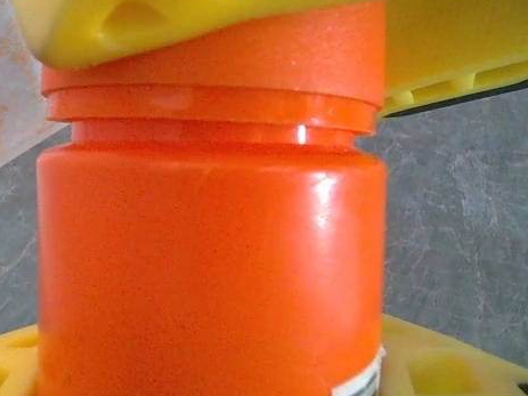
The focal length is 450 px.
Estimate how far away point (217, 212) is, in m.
0.050
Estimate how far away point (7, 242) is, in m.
0.414
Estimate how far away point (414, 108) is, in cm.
9.1
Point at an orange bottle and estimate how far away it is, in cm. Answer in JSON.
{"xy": [212, 201], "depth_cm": 5.0}
